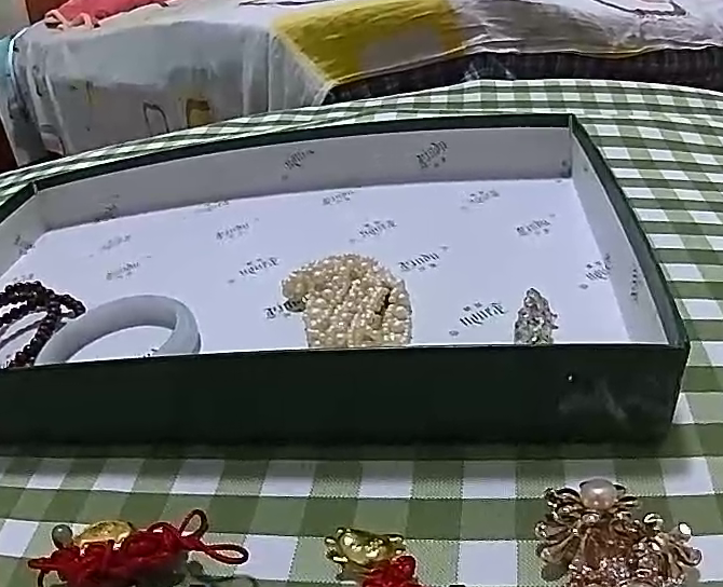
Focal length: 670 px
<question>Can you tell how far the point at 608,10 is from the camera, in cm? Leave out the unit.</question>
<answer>88.5</answer>
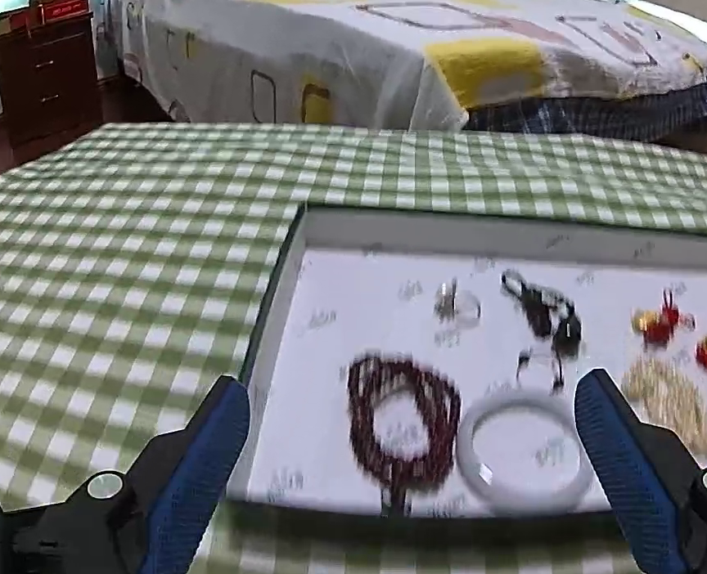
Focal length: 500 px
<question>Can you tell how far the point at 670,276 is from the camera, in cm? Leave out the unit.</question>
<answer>32.5</answer>
